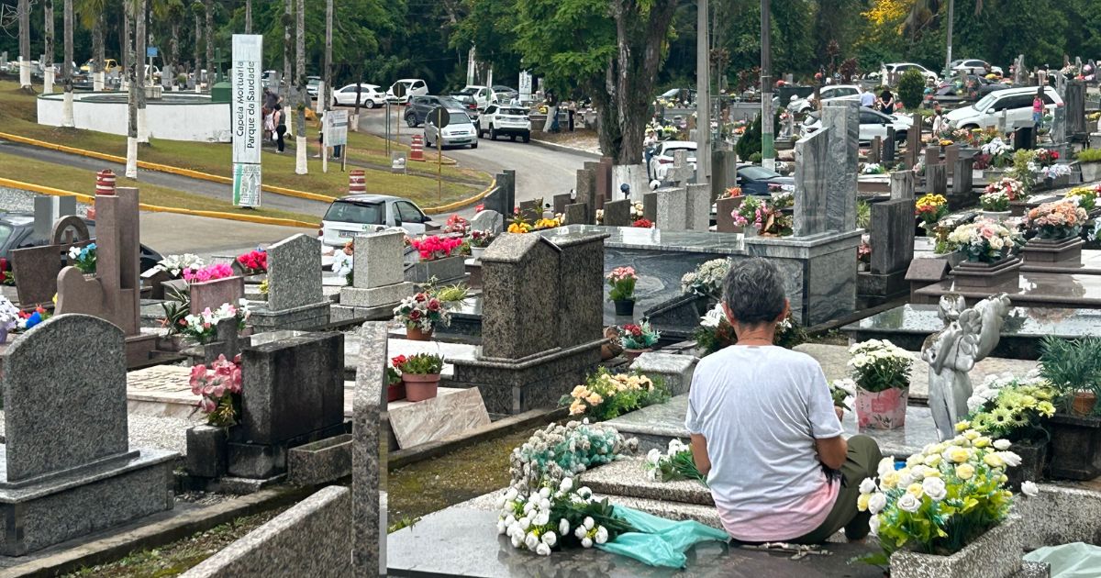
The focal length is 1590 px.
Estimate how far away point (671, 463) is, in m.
8.969
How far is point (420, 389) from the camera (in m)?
12.867
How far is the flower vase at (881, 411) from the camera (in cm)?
1025.8
